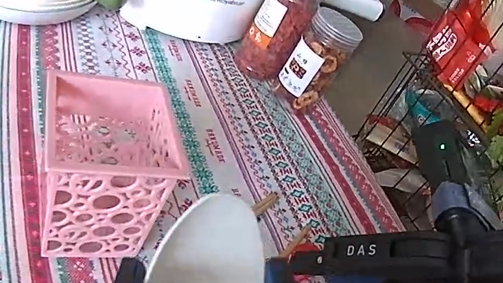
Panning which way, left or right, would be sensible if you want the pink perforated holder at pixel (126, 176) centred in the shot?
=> left
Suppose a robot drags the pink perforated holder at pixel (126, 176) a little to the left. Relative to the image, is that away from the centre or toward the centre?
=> away from the centre
